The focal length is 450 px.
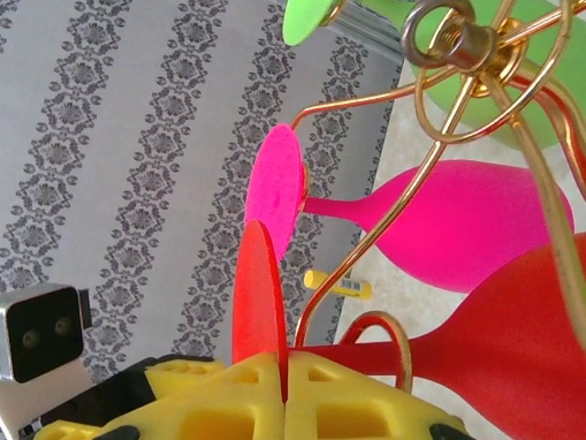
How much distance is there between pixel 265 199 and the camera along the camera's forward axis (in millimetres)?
234

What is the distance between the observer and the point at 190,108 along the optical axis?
695 mm

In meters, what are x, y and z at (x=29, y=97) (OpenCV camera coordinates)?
(-0.362, -0.169, 0.601)

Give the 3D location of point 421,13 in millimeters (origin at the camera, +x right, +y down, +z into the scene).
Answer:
(36, -59, 127)

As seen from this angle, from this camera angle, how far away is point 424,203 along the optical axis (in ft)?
0.80

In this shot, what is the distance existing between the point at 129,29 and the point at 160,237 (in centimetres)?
31.3

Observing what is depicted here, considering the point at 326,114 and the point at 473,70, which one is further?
the point at 326,114

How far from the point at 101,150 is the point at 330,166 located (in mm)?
380

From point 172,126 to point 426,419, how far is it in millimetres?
674

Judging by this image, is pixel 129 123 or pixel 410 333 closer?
pixel 410 333

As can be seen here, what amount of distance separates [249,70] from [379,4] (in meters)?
0.53

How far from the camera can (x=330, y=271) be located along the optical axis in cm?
81.8

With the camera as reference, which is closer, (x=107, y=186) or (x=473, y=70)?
(x=473, y=70)

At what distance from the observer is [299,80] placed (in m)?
0.77

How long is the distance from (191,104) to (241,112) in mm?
81

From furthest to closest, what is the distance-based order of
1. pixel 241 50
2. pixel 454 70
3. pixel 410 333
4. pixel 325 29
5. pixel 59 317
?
pixel 325 29, pixel 241 50, pixel 410 333, pixel 59 317, pixel 454 70

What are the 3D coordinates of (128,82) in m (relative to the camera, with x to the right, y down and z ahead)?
(-0.243, -0.203, 0.653)

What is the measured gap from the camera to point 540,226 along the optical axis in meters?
0.25

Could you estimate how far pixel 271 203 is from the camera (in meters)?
0.23

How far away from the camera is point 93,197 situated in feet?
2.12

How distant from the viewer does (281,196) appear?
21.5cm

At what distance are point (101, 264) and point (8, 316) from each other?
1.550 ft

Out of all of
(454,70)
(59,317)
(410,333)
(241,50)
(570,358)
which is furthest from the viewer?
(241,50)
